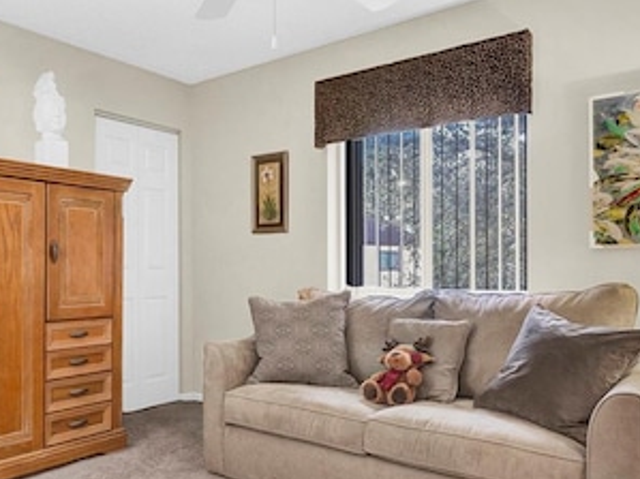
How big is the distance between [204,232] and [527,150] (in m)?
2.41

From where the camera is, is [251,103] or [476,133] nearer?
[476,133]

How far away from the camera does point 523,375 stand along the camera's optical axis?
2.36m

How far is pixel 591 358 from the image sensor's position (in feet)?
7.37

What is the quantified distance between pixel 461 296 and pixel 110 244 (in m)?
1.86

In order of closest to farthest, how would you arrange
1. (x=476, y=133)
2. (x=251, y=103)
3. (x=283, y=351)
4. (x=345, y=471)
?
(x=345, y=471)
(x=283, y=351)
(x=476, y=133)
(x=251, y=103)

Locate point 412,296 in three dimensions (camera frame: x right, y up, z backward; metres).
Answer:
(0.48, -0.31, -3.36)

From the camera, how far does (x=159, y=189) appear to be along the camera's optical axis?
4624 mm

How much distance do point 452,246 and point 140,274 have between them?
2208 mm

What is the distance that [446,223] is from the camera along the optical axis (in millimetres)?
3648

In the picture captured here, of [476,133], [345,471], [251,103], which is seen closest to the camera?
[345,471]

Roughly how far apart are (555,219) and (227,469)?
6.64 feet

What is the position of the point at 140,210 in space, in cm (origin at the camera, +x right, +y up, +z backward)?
(-130, 20, -446)

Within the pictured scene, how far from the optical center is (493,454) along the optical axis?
7.03 feet

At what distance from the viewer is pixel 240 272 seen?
449cm

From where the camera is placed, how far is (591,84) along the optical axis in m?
3.17

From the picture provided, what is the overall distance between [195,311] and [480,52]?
106 inches

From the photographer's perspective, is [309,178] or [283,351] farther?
[309,178]

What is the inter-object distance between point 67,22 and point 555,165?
2.80 meters

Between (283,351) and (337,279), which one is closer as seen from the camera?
(283,351)

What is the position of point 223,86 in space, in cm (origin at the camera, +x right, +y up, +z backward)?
(-72, 110, -463)

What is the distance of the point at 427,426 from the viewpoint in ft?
7.57

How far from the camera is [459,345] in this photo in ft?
9.05
